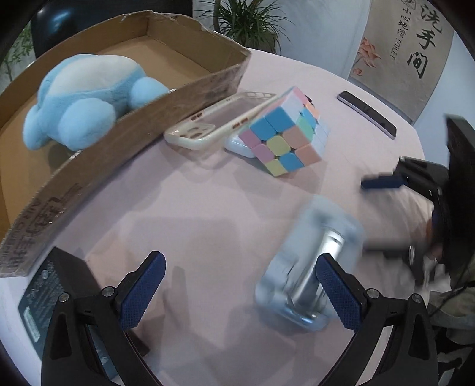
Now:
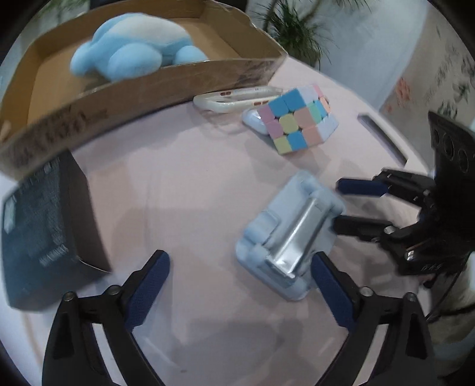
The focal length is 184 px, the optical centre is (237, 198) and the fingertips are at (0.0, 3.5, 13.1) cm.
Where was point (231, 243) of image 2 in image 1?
[251, 296]
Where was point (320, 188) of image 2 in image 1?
[332, 215]
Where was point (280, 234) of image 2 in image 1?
[299, 272]
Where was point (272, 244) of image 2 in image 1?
[291, 285]
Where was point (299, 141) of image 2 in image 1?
[294, 162]
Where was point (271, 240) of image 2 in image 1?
[290, 282]
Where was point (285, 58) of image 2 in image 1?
[249, 58]
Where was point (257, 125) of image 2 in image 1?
[242, 149]
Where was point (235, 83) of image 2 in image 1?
[204, 102]
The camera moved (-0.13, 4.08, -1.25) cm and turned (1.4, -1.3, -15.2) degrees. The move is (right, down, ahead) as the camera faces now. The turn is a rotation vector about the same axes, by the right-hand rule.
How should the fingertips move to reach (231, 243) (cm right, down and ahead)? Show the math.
Same point in image 1: (251, 296)
Lens distortion: too large to triangulate
Estimated depth: about 13.1 cm
Right of the camera = (x - centre x) * depth / focal length = (231 - 237) * 13.1 / 184 = -0.4 cm
Down from the camera = (y - centre y) * depth / focal length = (243 - 198) * 13.1 / 184 = 3.2 cm
Offset = (right, down, depth) - fingertips = (-0.4, 3.2, 13.1) - (0.0, 3.5, 13.1) = (-0.4, -0.3, 0.0) cm
Between the fingers? yes
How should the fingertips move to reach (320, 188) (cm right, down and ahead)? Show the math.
Same point in image 1: (332, 215)
Lens distortion: large, but it has little effect on this depth
With the camera's turn undone = (332, 215) rotated by (-1.4, 1.3, 15.2) degrees = (329, 245)
Disparity in y = 245 - 188 = 57 px
Pixels from centre = 245 - 198 = 47 px
Depth = (focal length * move down - pixels from centre * move ahead) / disparity = (184 * 4.08 - 47 * (-1.25)) / 57 = (750.72 - (-58.75)) / 57 = 809.47 / 57 = 14.2 cm
Right of the camera: about 6.9 cm
Down from the camera: about -0.8 cm
Offset = (right, down, depth) - fingertips = (6.9, -0.8, 14.2) - (0.0, 3.5, 13.1) = (6.9, -4.3, 1.1) cm
Between the fingers? no
